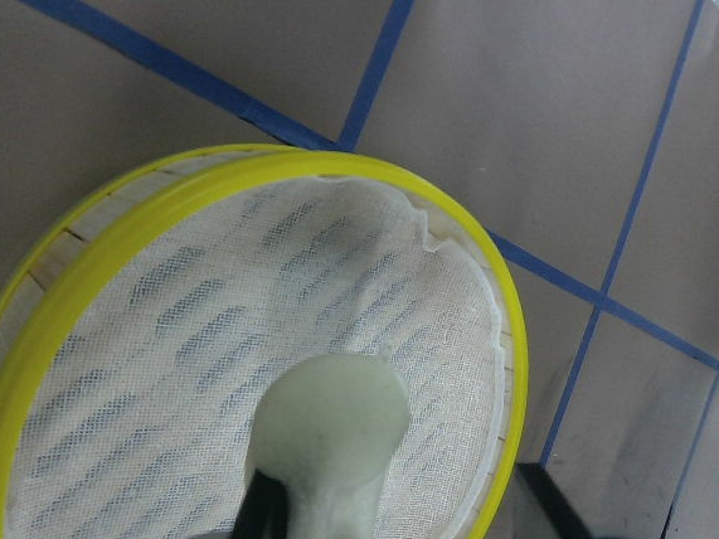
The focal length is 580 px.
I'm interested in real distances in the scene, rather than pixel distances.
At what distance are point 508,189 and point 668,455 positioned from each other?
337 millimetres

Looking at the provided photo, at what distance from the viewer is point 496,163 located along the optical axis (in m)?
0.33

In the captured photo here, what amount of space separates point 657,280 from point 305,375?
37.6 centimetres

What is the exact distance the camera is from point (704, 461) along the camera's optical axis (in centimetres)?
56.7

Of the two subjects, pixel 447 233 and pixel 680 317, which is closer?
pixel 447 233

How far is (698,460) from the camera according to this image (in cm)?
55.8

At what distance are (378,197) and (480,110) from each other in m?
0.12

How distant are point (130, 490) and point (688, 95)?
0.45 metres

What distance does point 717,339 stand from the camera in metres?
0.54

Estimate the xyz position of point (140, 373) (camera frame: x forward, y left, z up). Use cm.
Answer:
(20.4, 7.7, -3.7)

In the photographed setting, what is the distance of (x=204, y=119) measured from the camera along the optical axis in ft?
0.75

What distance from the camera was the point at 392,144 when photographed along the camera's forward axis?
283 mm

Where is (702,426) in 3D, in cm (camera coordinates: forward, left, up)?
(55.0, -32.5, -14.9)

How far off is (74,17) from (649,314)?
431 millimetres

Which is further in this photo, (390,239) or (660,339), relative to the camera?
(660,339)

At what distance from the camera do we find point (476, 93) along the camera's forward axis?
31.0 centimetres

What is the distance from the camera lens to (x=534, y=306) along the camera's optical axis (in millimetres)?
371

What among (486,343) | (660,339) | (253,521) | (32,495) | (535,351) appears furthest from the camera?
(660,339)

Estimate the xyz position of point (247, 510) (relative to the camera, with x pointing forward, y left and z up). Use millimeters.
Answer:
(128, 25, -53)

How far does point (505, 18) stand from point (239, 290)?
0.686ft

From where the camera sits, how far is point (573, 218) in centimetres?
37.8

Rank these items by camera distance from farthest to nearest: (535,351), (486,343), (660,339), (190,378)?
(660,339) → (535,351) → (486,343) → (190,378)

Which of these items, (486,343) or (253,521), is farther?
(486,343)
